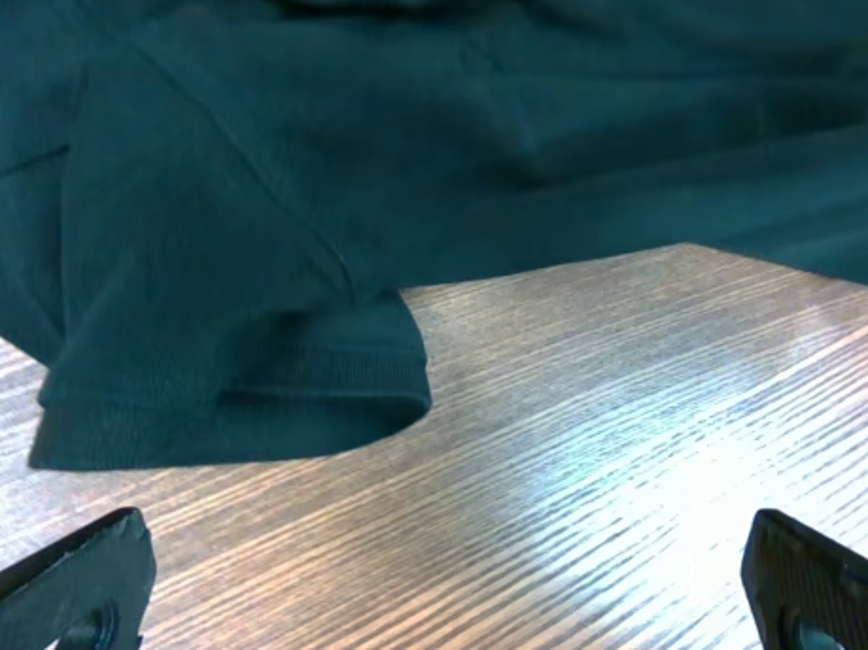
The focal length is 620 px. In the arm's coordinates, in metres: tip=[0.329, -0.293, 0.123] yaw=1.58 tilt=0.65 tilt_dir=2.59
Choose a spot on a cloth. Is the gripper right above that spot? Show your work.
Cloth: pixel (173, 163)
Where the gripper would land: (317, 448)
Error right in the image ~ -0.047 m
Error up in the image ~ 0.089 m
Image right, in the arm's axes = (cos(yaw), sin(yaw)) = (cos(1.58), sin(1.58)) = (-0.009, 1.000)
Image up, in the arm's axes = (-sin(yaw), cos(yaw)) = (-1.000, -0.009)
Move = error right * image right + error up * image up = -0.047 * (-0.009, 1.000) + 0.089 * (-1.000, -0.009) = (-0.089, -0.048) m
Target = tip + move = (0.329, -0.293) + (-0.089, -0.048) = (0.240, -0.341) m
Distance to move = sqrt((-0.089)**2 + (-0.048)**2) = 0.101 m
Lined up (within 0.02 m)? 0.101 >= 0.02, so no
